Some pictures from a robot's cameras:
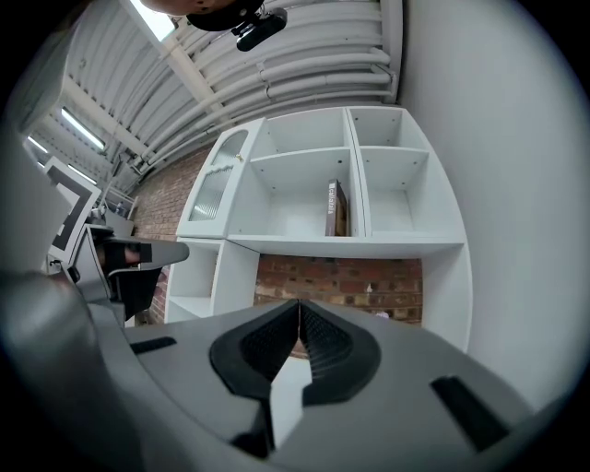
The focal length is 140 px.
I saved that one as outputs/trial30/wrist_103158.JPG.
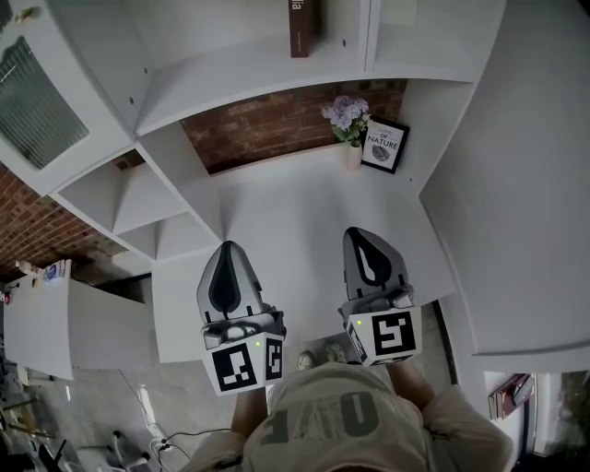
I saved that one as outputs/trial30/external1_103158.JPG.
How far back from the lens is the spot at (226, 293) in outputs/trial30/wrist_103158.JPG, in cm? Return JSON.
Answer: {"value_cm": 39.9}
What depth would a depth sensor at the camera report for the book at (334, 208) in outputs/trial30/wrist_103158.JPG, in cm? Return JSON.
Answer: {"value_cm": 43.7}
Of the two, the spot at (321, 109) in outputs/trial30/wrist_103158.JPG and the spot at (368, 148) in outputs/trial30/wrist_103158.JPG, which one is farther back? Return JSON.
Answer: {"value": "spot at (321, 109) in outputs/trial30/wrist_103158.JPG"}
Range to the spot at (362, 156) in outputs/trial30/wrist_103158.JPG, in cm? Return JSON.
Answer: {"value_cm": 42.3}
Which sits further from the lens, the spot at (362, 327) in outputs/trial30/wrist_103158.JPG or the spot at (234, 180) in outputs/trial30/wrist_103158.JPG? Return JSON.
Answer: {"value": "spot at (234, 180) in outputs/trial30/wrist_103158.JPG"}
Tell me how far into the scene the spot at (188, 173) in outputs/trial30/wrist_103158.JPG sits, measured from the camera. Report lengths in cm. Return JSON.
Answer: {"value_cm": 127.9}
